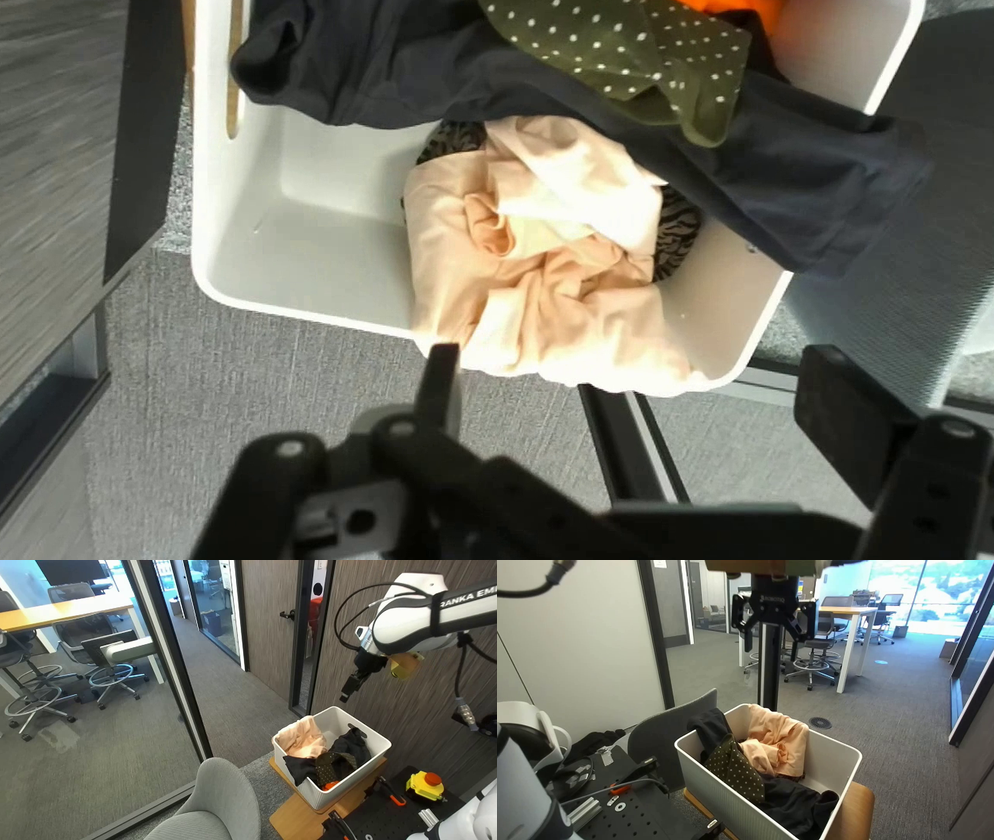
- How much extra depth does point (200, 469) have over point (200, 144)?
- 1.191 metres
- What's the camera depth reading for the olive dotted cloth located at (596, 33)?
- 0.332 metres
- What's the range from the camera to point (90, 426)?
- 1.472 metres
- Out of the black garment located at (415, 60) and point (24, 481), which one is the farther away?
- point (24, 481)
- how far is it the olive dotted cloth located at (596, 33) to the black garment located at (415, 60)
- 0.123 metres
- What's the as-the-crow-flies distance from point (90, 426) to point (729, 29)?
- 1.597 metres
- Say the depth of point (69, 395).
- 1.361 metres
